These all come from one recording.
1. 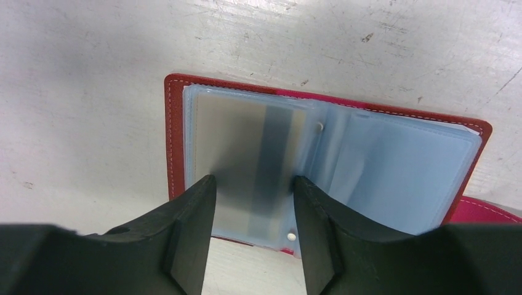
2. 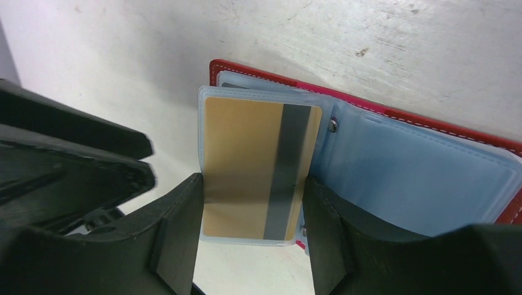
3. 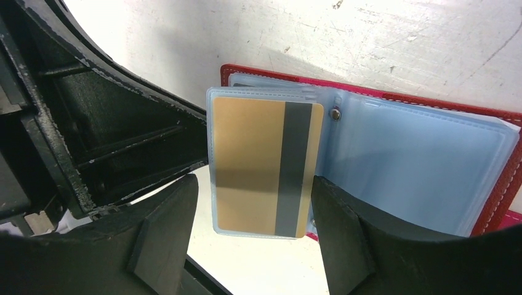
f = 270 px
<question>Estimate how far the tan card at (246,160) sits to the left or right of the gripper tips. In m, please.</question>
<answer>0.003 meters to the left</answer>
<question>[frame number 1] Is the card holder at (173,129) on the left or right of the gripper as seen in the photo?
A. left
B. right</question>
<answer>A</answer>
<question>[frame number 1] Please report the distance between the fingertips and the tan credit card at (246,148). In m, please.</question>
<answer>0.018 meters</answer>
